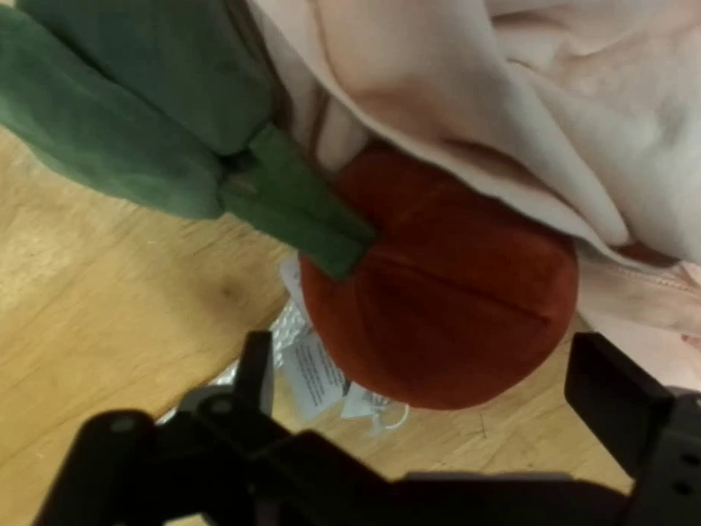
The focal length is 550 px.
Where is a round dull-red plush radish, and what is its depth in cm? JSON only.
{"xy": [445, 302], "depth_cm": 13.9}
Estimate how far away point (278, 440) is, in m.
0.10
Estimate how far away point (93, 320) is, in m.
0.21
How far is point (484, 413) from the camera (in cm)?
22.3
